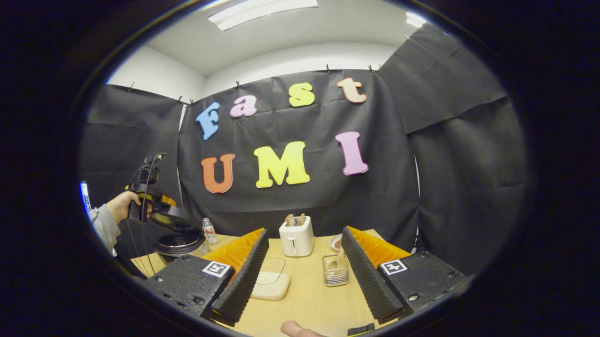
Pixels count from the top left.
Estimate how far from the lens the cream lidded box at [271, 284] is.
0.328 meters
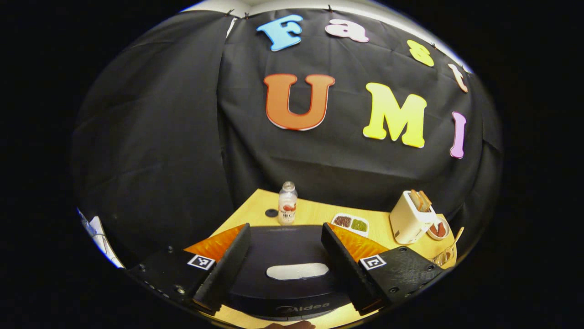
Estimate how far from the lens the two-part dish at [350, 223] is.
0.507 meters
